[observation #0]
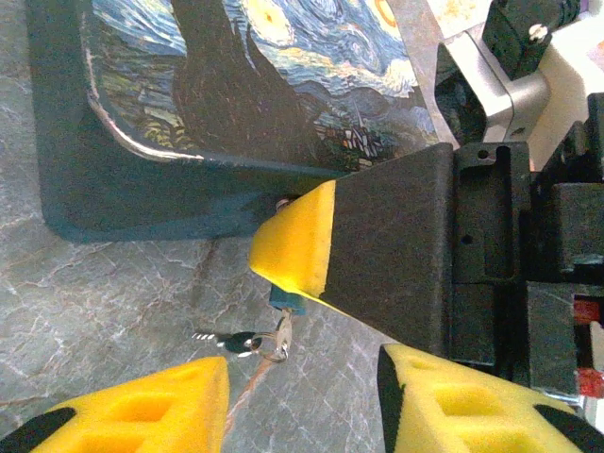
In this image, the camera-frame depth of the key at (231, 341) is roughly 159 mm.
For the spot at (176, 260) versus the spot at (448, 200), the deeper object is the spot at (176, 260).
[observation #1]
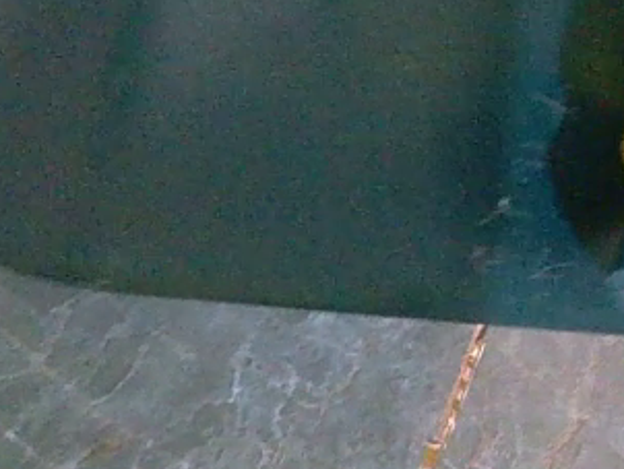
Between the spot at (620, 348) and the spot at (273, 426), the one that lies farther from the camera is the spot at (620, 348).
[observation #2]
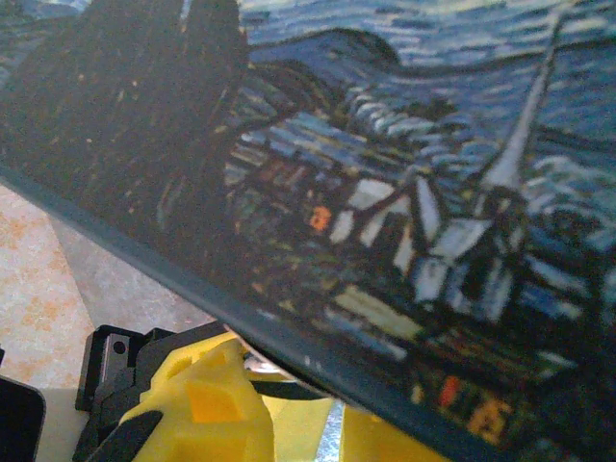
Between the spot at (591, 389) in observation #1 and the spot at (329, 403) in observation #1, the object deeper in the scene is the spot at (591, 389) in observation #1.
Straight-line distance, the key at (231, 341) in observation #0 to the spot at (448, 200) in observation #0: 105 mm.
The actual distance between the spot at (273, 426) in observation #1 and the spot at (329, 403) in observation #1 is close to 17 mm.
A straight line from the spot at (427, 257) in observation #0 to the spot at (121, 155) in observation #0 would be 81 mm long.
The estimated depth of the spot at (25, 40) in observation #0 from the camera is 146 mm.
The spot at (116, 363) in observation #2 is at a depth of 164 mm.
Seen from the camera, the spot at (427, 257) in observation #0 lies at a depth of 99 mm.
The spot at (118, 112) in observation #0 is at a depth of 82 mm.
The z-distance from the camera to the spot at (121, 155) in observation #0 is 85 mm.
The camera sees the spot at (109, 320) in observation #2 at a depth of 513 mm.
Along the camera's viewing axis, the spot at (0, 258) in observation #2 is 564 mm out.
